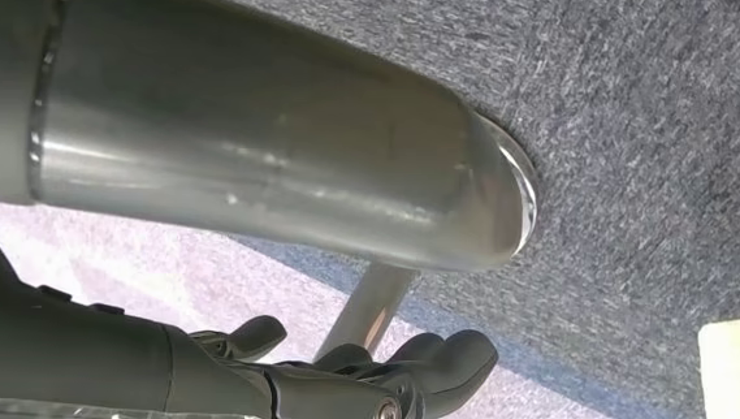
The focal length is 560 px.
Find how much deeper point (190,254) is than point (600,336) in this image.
Around 16.3 inches, I think.
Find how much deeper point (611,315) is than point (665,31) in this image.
Around 11.6 inches, I think.
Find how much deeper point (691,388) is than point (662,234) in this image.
Around 6.6 inches, I think.
